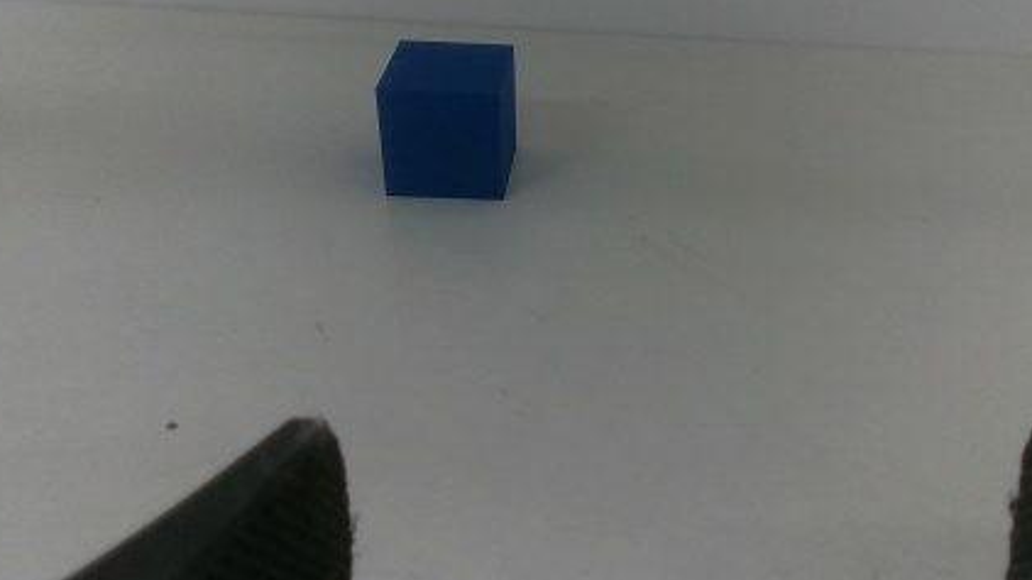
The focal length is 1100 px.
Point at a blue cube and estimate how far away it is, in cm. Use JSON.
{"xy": [446, 84], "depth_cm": 45.0}
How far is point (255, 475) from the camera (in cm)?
9.8
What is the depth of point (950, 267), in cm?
43.8
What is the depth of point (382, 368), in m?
0.37
